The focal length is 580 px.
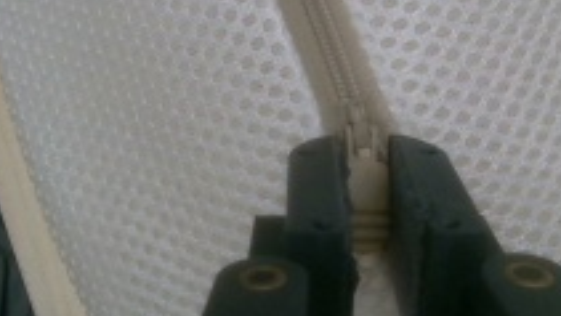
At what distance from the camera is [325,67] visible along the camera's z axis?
0.357 feet

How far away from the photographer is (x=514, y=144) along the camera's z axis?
12.1cm

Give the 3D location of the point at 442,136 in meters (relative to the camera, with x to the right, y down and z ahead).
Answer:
(0.033, -0.004, 0.116)

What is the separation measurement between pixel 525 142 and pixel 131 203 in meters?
0.084

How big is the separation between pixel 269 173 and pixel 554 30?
7.7 cm

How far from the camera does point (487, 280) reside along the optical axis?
6.9 cm

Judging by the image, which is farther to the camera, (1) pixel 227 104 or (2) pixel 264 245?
(1) pixel 227 104

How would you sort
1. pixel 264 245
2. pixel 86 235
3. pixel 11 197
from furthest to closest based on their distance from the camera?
pixel 11 197 > pixel 86 235 > pixel 264 245

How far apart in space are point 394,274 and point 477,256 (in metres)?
0.020

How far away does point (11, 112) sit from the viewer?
0.156 metres

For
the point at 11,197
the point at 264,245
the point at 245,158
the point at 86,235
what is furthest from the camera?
the point at 11,197

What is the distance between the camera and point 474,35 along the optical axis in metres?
0.129

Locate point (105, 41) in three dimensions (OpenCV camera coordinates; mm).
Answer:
(-39, -26, 132)

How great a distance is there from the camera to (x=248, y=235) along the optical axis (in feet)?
0.332

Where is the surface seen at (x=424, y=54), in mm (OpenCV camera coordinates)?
(30, -22, 119)

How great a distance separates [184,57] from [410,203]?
5.7cm

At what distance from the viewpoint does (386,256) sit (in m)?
0.097

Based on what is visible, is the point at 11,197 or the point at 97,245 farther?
the point at 11,197

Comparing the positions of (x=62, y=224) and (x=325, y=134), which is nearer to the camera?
(x=325, y=134)

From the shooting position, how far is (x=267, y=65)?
109 mm

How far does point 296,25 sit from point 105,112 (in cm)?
4.7

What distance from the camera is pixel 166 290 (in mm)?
111
